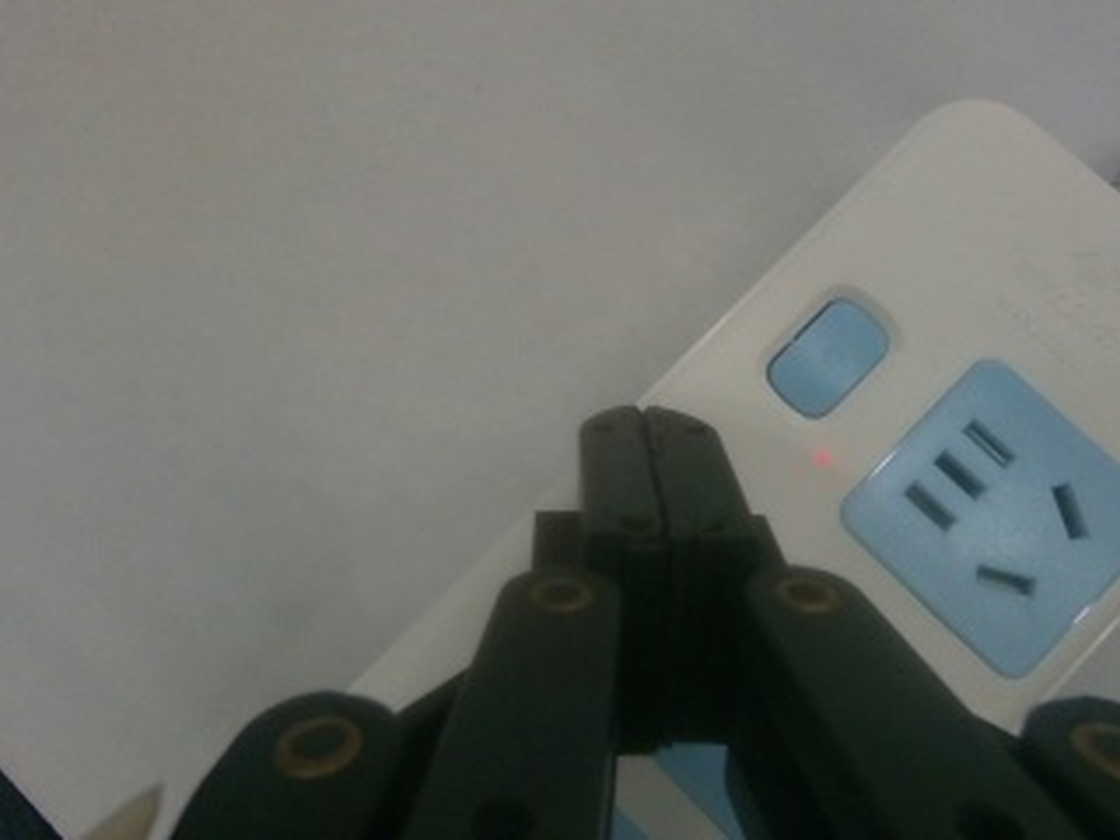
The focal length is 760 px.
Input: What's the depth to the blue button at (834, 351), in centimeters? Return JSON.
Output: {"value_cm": 11.3}
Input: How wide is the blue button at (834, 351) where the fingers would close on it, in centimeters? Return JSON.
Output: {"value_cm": 1.1}
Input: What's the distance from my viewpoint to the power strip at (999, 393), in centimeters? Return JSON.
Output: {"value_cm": 11.0}
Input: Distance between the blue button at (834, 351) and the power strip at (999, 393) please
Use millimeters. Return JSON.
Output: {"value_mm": 24}
